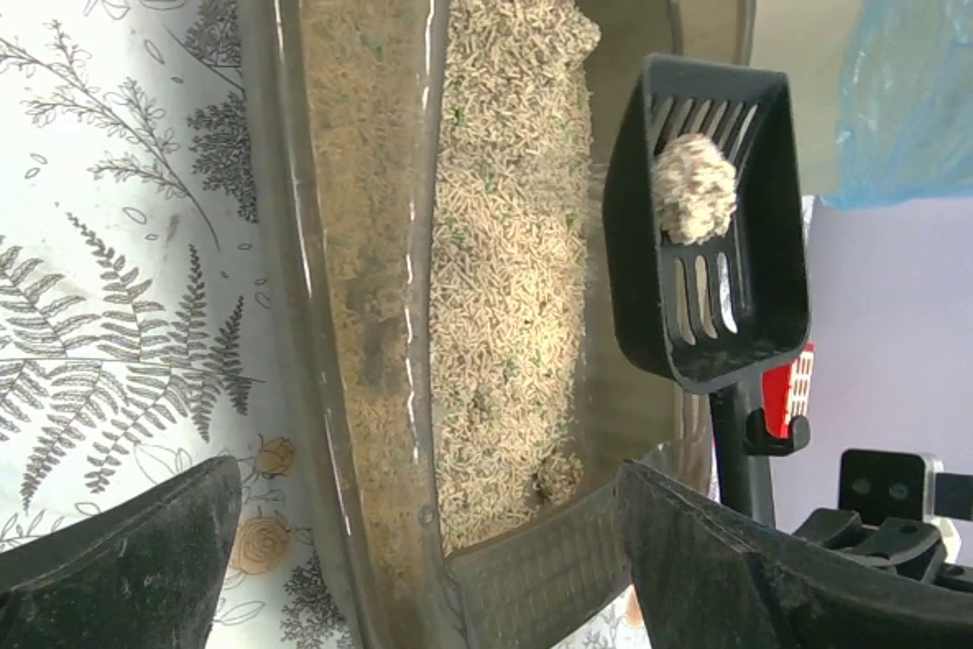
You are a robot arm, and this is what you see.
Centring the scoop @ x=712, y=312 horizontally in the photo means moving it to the left.
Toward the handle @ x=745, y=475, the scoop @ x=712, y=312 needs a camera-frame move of 0.6 centimeters to the right, 6.5 centimeters down and 1.6 centimeters back.
